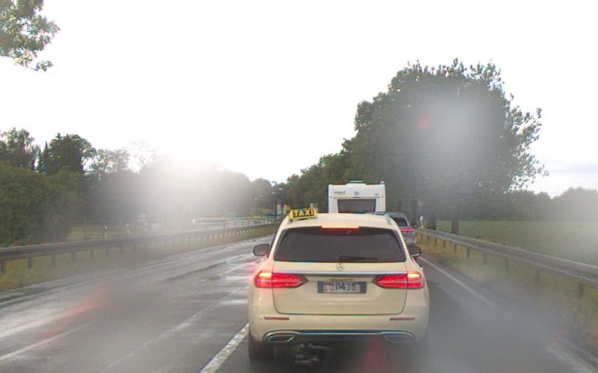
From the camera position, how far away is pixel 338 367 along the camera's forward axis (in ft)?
31.7

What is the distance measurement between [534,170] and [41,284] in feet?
152

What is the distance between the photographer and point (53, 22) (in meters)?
32.9

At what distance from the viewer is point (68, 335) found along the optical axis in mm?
13253

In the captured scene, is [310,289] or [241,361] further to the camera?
[241,361]

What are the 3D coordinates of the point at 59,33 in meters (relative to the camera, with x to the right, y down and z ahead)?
(-7.47, -4.56, 33.24)

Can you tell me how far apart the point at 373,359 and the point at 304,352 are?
0.78m

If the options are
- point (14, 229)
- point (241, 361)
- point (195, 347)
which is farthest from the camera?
point (14, 229)

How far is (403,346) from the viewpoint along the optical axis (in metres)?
9.51

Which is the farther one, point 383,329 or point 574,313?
point 574,313

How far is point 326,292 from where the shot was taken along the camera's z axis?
9517mm

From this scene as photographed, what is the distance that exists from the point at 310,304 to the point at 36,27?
21800 mm

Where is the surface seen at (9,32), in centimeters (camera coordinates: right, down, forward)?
(-779, -396, 2886)

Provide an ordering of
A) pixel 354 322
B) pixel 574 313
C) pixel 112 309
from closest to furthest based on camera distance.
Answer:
1. pixel 354 322
2. pixel 574 313
3. pixel 112 309

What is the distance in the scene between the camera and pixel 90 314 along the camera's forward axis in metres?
16.3

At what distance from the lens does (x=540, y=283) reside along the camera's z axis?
19469mm

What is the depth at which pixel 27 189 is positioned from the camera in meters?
63.8

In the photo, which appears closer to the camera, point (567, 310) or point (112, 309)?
point (567, 310)

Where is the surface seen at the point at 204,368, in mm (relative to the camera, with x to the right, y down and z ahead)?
(-931, 1724, 10325)

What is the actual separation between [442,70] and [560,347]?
55.3 m

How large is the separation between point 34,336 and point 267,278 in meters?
4.54

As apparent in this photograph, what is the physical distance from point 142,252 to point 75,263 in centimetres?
661

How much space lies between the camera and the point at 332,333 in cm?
950
